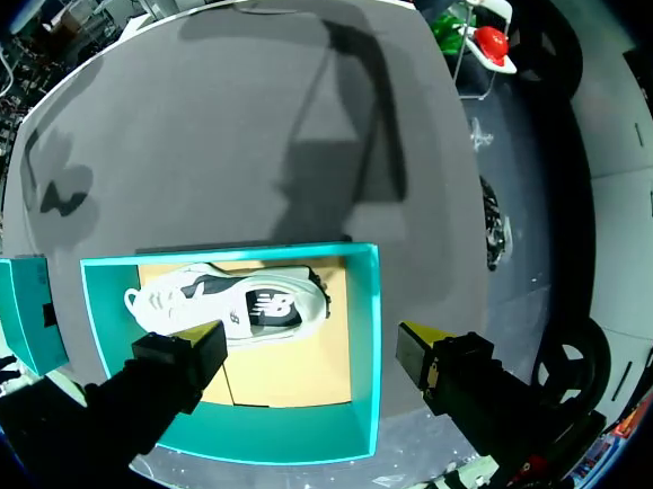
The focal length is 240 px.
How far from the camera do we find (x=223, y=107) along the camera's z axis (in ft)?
1.10

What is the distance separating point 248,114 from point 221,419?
0.52m

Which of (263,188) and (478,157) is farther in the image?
(478,157)

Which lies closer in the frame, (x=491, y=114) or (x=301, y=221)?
(x=301, y=221)

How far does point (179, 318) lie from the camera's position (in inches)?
9.82

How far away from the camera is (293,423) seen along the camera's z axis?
1.005 feet

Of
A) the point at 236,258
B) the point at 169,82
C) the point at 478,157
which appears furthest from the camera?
the point at 478,157

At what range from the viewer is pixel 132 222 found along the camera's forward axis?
12.65 inches

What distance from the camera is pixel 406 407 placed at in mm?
377

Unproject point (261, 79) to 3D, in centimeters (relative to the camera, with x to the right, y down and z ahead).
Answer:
(-11.6, -29.4, 34.0)

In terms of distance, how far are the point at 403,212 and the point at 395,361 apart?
257 mm

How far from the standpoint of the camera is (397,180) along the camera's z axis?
0.37m

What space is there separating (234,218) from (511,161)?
1.87m

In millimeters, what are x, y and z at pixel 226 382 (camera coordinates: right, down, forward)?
(-172, 239, 336)

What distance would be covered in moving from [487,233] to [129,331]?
169.0 cm

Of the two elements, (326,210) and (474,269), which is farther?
(474,269)

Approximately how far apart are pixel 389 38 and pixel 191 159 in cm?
48.0

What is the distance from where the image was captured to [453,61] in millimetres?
1114

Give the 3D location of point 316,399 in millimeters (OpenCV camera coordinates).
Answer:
(-17, 270, 352)

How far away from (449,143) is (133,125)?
622 mm

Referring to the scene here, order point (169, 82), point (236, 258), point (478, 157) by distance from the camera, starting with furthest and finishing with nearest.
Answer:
point (478, 157) > point (169, 82) > point (236, 258)

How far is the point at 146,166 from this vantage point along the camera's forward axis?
12.67 inches

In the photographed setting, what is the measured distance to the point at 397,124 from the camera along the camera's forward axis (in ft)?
1.21
